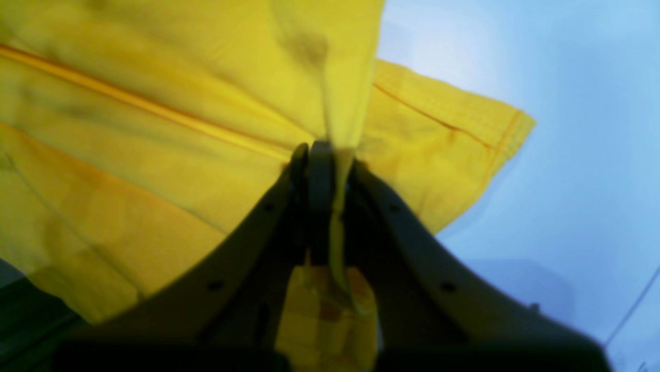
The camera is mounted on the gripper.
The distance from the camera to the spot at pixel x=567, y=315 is 119 mm.
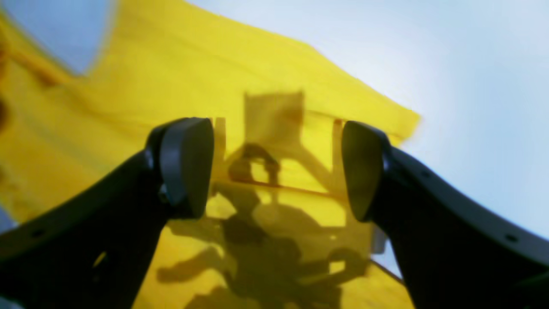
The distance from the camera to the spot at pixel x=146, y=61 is 153 mm.
